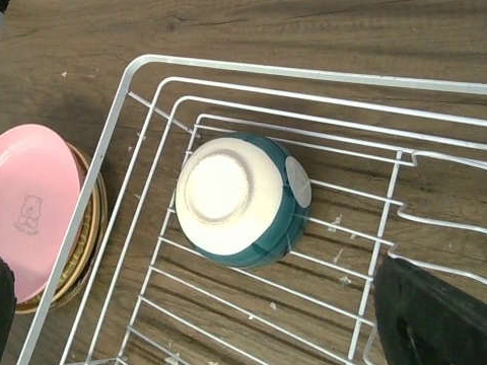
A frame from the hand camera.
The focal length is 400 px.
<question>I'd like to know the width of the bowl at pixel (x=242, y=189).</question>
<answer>approx. 10.7 centimeters</answer>
